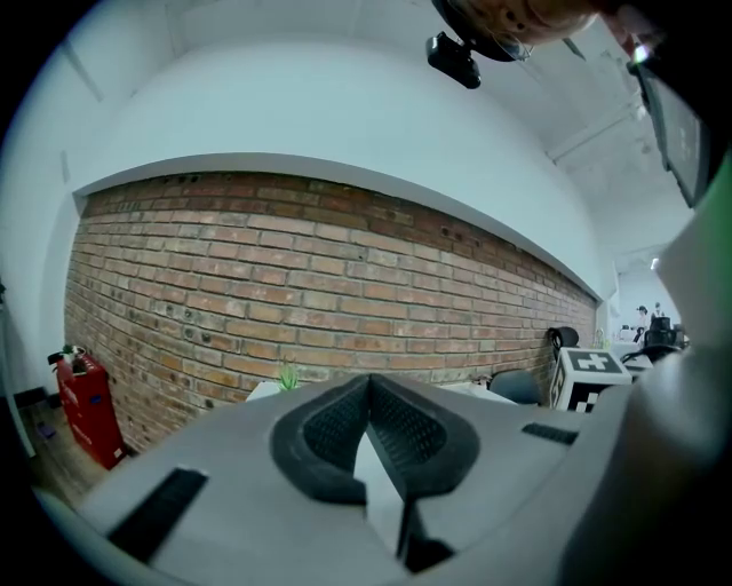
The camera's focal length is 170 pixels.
<question>So how far away from us is pixel <334, 297> in this picture? Reply in plain English.</question>
<answer>Along the camera's viewing axis, pixel <334, 297> is 0.539 m out.</answer>
<question>I want to know how far pixel <515, 330> is from the camera. Reply in plain English.</question>
<answer>The distance from the camera to pixel <515, 330> comes out to 0.730 m.</answer>
<question>From where the camera stands, is pixel <339, 269> or pixel <476, 359> closer? Reply in plain English.</question>
<answer>Of the two, pixel <339, 269> and pixel <476, 359>, the one nearest the camera is pixel <339, 269>.</answer>
<question>How do pixel <402, 335> and pixel <303, 408> compare, which is closer to the camera? Reply in plain English.</question>
<answer>Looking at pixel <402, 335> and pixel <303, 408>, what sits nearer the lens is pixel <303, 408>.</answer>
<question>What is the direct line distance between pixel <476, 359> and pixel <239, 272>? Reply in plain English.</question>
<answer>Measured point to point, pixel <476, 359> and pixel <239, 272> are 0.966 m apart.</answer>
<question>What's the as-the-crow-flies distance from pixel <334, 297> to pixel <402, 335>? Reply in plain English.</question>
<answer>A string stretched from pixel <334, 297> to pixel <402, 335> would measure 0.265 m.</answer>
<question>I need to know: is pixel <239, 272> over 0.34 m from the camera? (Y/N)</question>
<answer>Y</answer>
